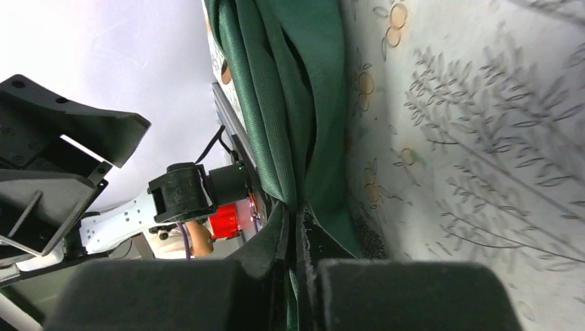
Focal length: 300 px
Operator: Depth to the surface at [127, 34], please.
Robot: Approximately 22.5 in
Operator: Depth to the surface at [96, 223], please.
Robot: Approximately 19.6 in
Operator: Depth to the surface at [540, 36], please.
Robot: Approximately 3.0 in
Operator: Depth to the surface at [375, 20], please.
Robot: Approximately 5.2 in
